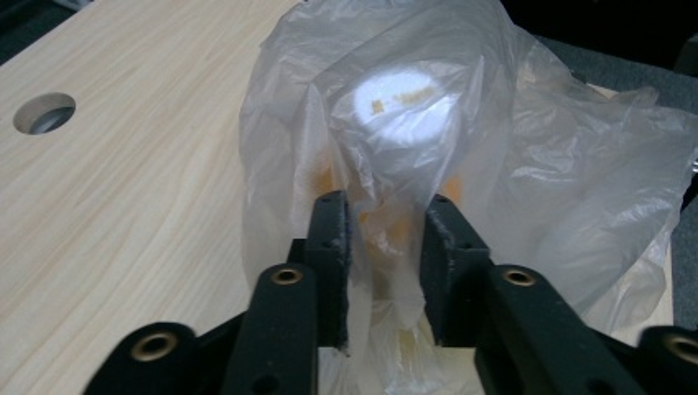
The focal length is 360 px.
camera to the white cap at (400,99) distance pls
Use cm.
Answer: Approximately 10.0 centimetres.
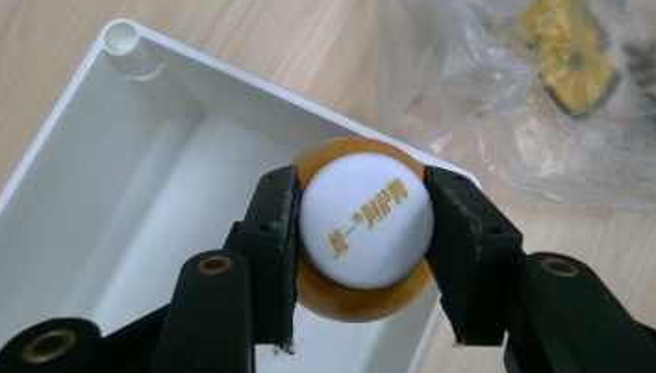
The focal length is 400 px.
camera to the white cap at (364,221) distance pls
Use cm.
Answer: Approximately 9.1 centimetres.
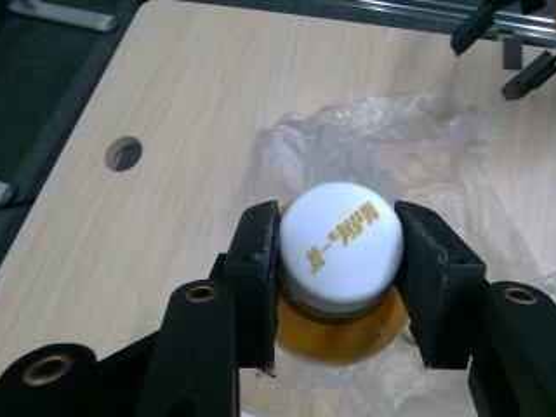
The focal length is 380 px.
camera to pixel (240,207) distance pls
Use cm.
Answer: Approximately 42.9 centimetres.
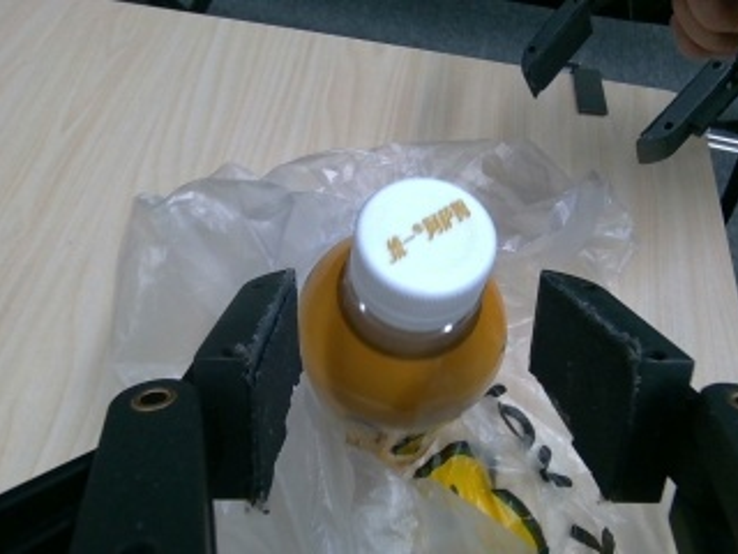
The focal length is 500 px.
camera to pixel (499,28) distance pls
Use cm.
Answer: Approximately 134.4 centimetres.
